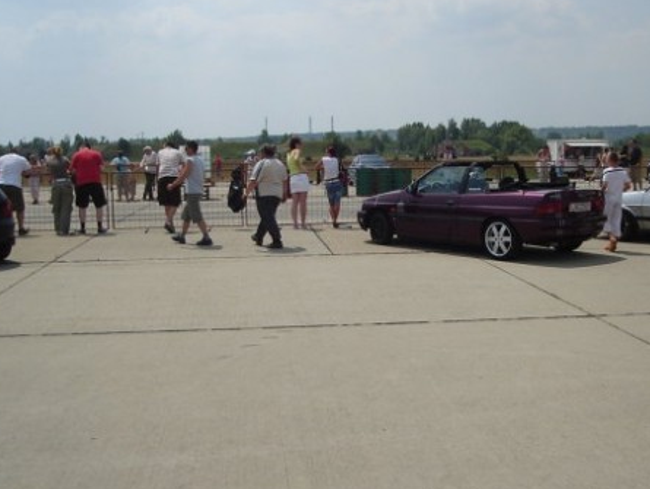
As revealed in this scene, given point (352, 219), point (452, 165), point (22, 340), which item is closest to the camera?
point (22, 340)

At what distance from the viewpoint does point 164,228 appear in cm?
1620

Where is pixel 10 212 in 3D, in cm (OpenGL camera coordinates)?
(-464, 47, -1208)

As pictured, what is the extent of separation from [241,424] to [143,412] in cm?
70

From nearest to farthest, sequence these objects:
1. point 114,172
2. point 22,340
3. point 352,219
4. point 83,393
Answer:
point 83,393 → point 22,340 → point 352,219 → point 114,172

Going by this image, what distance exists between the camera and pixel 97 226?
54.5 feet

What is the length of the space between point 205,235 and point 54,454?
358 inches

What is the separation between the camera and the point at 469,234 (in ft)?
38.0

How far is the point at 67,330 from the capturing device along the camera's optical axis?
749 centimetres

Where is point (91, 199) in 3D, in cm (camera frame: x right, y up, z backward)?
(-437, 84, -1520)

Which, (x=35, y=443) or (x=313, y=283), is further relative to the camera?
(x=313, y=283)

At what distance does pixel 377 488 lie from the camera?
12.8ft

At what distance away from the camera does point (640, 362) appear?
5.89 metres

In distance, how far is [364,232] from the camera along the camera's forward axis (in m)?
15.1

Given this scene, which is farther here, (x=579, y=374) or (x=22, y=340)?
(x=22, y=340)

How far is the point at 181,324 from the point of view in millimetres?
7575

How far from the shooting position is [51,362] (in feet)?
20.9

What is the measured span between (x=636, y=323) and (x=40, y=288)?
6.79 m

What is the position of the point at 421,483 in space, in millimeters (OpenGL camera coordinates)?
(481, -1197, -3914)

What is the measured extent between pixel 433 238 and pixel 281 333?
563 cm

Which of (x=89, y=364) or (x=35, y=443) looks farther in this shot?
(x=89, y=364)

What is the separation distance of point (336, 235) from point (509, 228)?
4.37 m

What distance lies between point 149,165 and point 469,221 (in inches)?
569
